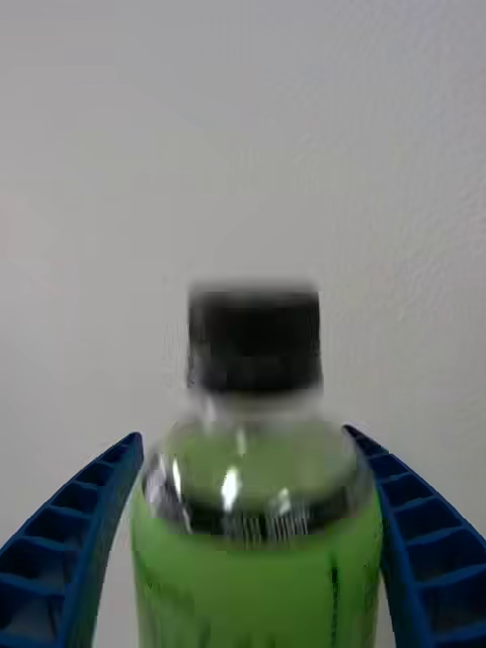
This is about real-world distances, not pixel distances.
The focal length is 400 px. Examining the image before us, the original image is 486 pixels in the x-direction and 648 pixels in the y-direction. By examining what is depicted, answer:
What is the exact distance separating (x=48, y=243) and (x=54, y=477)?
8.33 inches

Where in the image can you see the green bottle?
[256,547]

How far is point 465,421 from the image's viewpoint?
0.259 metres

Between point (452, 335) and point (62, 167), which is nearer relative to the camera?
point (452, 335)

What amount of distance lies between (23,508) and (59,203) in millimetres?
300

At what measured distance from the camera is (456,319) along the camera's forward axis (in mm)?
248

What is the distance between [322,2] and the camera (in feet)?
0.751

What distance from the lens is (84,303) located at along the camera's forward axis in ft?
1.028

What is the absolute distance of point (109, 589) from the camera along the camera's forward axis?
359 millimetres

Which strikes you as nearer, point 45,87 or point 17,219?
point 45,87

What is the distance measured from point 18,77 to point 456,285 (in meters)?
0.338

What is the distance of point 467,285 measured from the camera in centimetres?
24.2

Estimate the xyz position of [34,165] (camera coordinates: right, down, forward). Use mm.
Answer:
(-158, -122, 301)

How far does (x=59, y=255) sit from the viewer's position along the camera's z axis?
12.27 inches

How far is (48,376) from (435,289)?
311 millimetres

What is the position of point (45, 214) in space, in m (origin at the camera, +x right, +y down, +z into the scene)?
(-0.153, -0.087, 0.308)

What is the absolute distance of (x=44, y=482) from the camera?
0.368 meters
